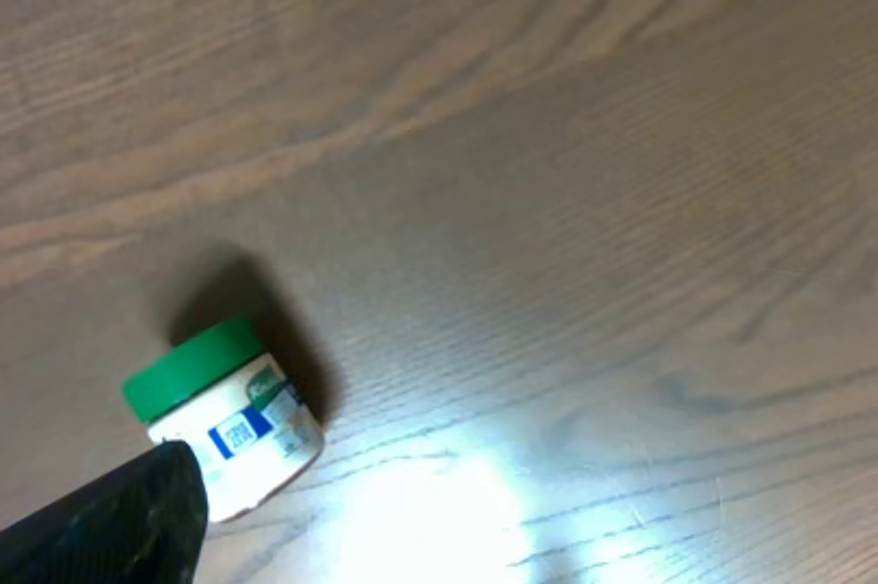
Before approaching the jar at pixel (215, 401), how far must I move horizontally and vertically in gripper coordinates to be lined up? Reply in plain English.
It's 15.2 cm left and 13.0 cm down in the gripper's frame.
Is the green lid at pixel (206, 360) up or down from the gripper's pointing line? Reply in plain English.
Move down.
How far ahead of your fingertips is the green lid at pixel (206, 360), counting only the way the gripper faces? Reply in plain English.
Looks like 20.5 cm.
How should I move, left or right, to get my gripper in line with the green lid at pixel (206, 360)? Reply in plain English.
Left!
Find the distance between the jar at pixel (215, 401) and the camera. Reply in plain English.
32.2 cm from the camera.
